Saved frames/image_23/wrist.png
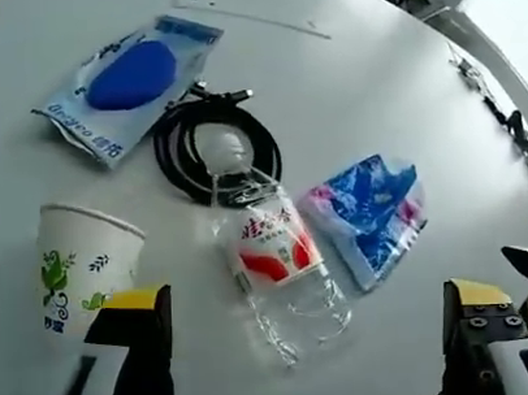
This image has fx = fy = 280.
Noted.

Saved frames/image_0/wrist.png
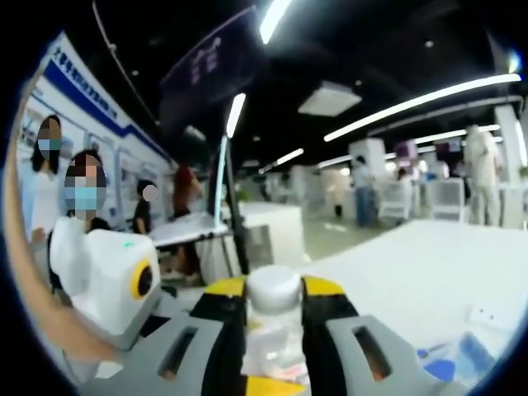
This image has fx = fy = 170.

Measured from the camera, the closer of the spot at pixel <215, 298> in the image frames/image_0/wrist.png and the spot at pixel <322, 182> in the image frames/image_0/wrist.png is the spot at pixel <215, 298> in the image frames/image_0/wrist.png.
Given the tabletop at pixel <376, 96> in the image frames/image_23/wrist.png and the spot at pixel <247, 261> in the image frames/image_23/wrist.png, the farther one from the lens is the tabletop at pixel <376, 96> in the image frames/image_23/wrist.png.
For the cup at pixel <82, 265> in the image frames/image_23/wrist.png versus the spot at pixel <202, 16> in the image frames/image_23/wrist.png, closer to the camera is the cup at pixel <82, 265> in the image frames/image_23/wrist.png.
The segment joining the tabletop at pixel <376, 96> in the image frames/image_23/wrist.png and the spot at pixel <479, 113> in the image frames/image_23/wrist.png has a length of 51 cm.
